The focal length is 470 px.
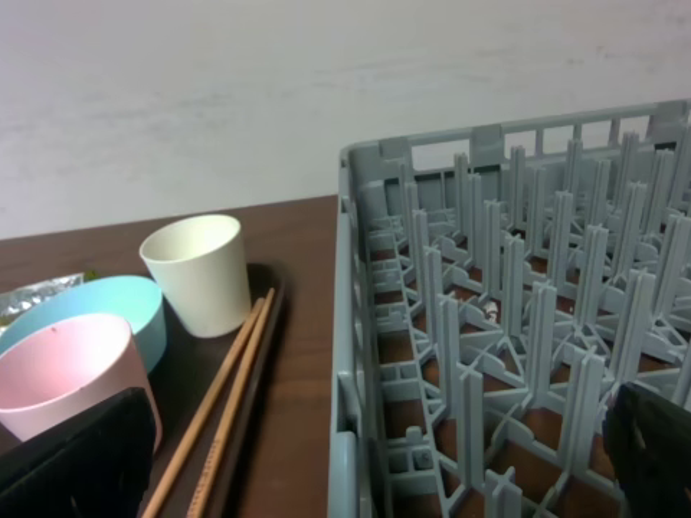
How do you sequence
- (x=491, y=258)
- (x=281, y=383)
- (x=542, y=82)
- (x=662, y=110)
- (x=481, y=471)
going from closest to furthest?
(x=481, y=471), (x=281, y=383), (x=491, y=258), (x=662, y=110), (x=542, y=82)

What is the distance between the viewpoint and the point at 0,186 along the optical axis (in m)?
0.623

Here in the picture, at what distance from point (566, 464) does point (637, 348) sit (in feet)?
0.269

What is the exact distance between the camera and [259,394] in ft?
1.085

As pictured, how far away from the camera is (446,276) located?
16.39 inches

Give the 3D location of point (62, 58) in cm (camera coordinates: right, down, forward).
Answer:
(-31.7, -22.6, 53.9)

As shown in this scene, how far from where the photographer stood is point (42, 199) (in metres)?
0.631

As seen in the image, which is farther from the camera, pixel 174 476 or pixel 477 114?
pixel 477 114

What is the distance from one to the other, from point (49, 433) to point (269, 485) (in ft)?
0.723

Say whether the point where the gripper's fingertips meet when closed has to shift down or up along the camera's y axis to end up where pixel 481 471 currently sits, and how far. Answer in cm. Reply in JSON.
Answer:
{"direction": "down", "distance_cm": 7.4}

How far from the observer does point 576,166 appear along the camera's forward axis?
0.435 meters

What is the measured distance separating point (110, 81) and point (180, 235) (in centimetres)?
28.0

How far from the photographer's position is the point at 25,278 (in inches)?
21.52

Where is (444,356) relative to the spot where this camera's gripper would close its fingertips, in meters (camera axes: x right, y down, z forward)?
(0.053, 0.023, 0.178)

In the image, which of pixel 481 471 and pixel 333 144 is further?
pixel 333 144

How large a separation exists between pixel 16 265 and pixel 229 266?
37.4cm

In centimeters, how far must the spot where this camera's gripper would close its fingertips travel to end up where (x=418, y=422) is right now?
20.4

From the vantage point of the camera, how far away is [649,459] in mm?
76

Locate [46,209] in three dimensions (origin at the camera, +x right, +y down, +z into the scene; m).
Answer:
(-0.394, -0.066, 0.638)

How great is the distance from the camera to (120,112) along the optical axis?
1.867ft

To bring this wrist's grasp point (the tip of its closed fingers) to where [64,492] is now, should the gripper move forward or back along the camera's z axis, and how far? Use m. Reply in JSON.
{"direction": "back", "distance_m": 0.025}

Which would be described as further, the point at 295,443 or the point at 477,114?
the point at 477,114

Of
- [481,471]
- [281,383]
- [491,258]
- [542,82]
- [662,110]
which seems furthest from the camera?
[542,82]

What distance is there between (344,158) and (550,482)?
0.313m

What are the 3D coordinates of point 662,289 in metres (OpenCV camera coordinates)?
(0.217, 0.021, 0.304)

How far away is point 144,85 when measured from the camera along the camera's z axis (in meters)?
0.551

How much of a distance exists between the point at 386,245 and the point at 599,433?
268mm
